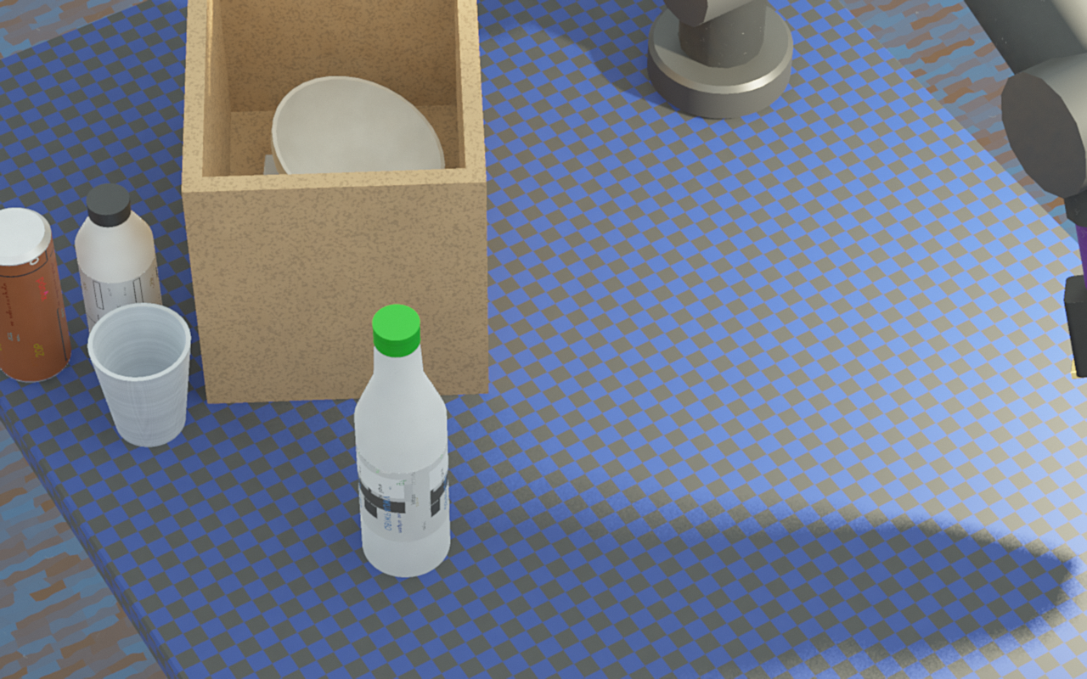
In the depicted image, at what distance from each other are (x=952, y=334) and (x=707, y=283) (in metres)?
0.183

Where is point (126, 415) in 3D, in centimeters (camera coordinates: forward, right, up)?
(212.2, -28.8, -5.3)

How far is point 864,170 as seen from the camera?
7.646 ft

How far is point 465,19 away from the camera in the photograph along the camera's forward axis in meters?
2.118

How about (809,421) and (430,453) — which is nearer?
(430,453)

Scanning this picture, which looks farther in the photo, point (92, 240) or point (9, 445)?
point (9, 445)

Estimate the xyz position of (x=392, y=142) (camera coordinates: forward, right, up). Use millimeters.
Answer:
(2316, -114, 149)

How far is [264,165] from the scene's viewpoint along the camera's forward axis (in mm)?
2300

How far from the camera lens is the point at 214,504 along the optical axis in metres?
2.120

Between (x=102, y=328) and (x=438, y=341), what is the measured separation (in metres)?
0.233

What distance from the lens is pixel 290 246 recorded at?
2056 millimetres

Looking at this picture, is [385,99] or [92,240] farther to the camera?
[385,99]

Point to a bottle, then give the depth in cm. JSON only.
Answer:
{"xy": [402, 453], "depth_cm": 197.8}

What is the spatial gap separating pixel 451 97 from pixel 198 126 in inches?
13.93

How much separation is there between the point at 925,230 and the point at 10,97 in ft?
2.334

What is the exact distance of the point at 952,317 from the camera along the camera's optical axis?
2.235 m

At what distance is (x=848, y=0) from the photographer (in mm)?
3635

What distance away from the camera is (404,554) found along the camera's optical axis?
2062mm
